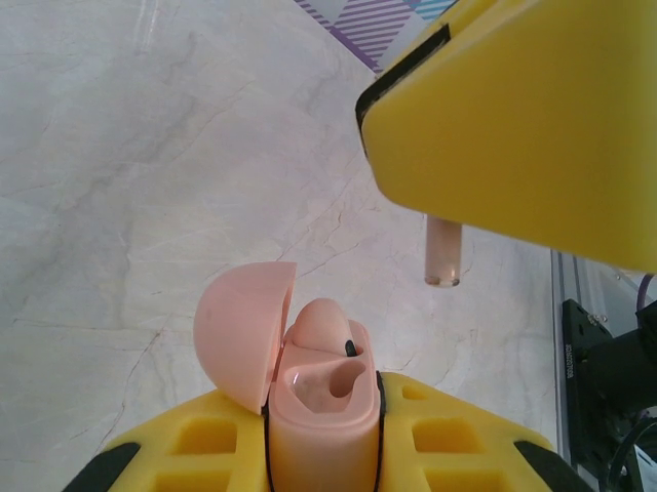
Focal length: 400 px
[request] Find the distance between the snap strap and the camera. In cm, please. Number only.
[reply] Can't see any snap strap
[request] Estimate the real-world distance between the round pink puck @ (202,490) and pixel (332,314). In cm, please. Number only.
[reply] Can't see any round pink puck
[request] What depth would a depth sensor at the camera report for pixel (299,452)? In cm, please. Number only.
[reply] 6.2
[request] Point to a pale pink charging case.
[reply] (321,441)
